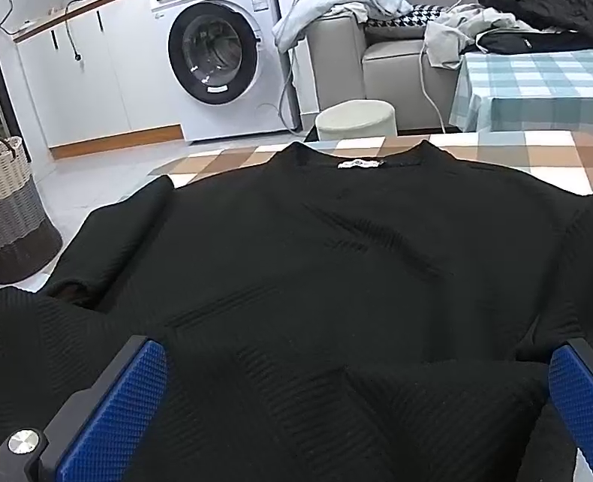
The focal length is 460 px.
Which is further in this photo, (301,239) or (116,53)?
(116,53)

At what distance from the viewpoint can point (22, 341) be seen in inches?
14.72

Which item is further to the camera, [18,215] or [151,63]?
[151,63]

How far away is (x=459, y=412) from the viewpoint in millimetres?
229

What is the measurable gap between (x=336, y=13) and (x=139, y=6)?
1.161 meters

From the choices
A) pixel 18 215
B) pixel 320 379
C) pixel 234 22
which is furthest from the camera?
pixel 234 22

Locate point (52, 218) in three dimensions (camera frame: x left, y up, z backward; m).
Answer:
(1.199, 0.095, -2.026)

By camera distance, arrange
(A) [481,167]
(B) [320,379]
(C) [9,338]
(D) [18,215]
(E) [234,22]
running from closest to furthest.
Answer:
1. (B) [320,379]
2. (C) [9,338]
3. (A) [481,167]
4. (D) [18,215]
5. (E) [234,22]

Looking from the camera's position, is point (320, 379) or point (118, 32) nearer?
point (320, 379)

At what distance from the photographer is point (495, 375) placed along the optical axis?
0.772ft

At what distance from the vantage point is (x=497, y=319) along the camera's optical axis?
0.308 meters

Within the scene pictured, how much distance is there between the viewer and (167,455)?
257mm

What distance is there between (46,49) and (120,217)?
8.546ft

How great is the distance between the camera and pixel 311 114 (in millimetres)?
2104

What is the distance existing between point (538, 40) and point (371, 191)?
1363 mm

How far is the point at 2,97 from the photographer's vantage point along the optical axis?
8.361 feet

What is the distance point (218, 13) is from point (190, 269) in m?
1.855

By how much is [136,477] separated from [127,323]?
0.182m

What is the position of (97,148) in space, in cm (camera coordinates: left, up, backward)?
(130.1, 57.6, -275.7)

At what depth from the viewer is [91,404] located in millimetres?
87

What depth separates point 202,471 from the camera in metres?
0.243

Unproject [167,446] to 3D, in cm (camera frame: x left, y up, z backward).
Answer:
(8.3, -12.8, -26.1)
